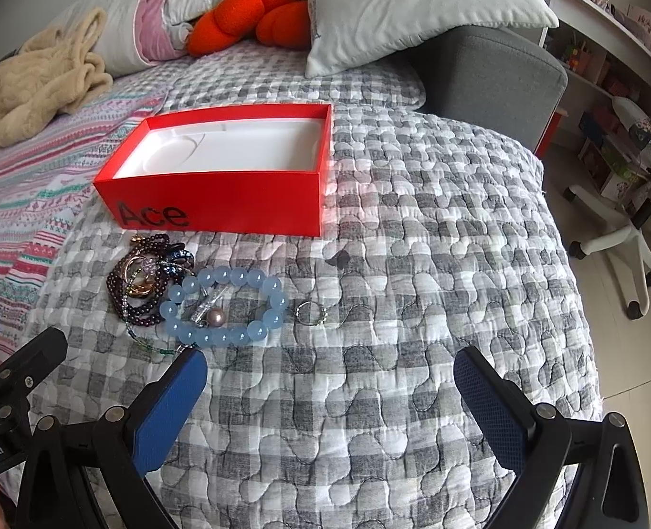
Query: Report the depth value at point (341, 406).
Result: about 143 mm
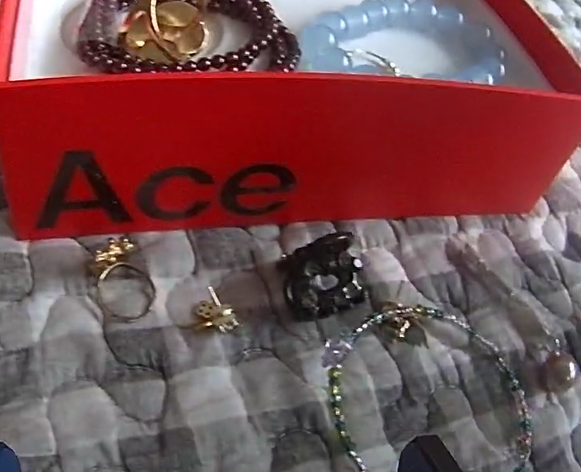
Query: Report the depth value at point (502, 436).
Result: about 153 mm
